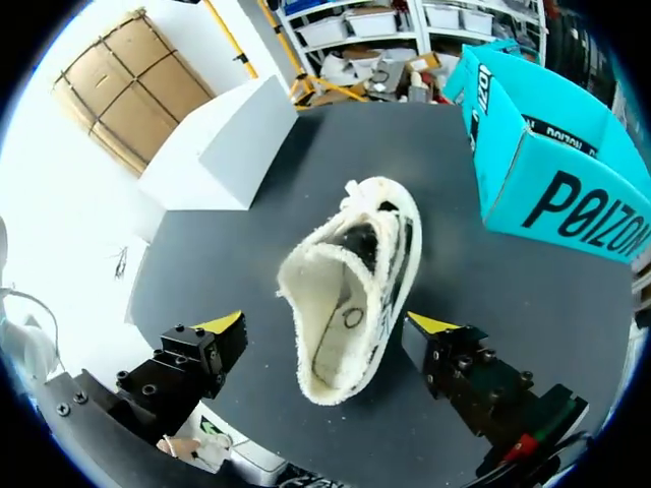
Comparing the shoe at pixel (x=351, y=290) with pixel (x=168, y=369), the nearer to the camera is pixel (x=168, y=369).
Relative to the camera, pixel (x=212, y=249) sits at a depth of 0.372 metres.
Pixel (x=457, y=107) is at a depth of 0.333 metres.
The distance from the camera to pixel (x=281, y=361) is 0.239 metres.
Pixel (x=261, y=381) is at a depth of 0.233 metres.
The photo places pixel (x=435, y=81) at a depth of 1.210 metres.
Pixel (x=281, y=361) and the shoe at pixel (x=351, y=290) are 0.130 metres apart.
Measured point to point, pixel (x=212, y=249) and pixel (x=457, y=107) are 0.590 metres apart.
